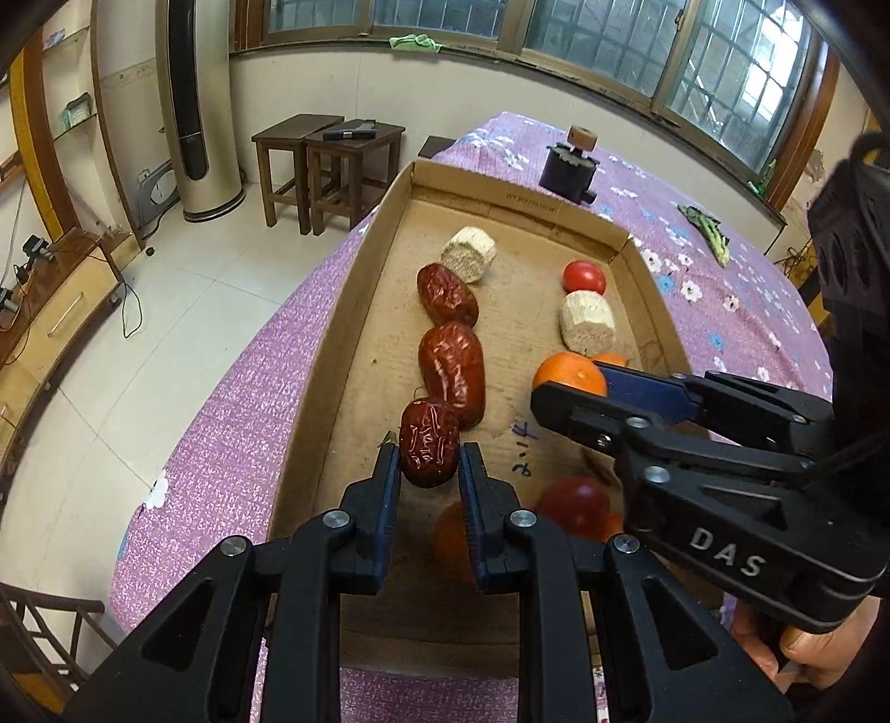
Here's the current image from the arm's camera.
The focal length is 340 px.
Suppose a straight sweep across the picture passes the tomato at <582, 275> and then the wrinkled red date at <428, 432>. Does it end on the left or right side?
Answer: left
If a card slides sideways across the lens and the wrinkled red date at <428, 432> is still visible after the tomato at <582, 275> is hidden, which side did the card come from, right or left?
Answer: right
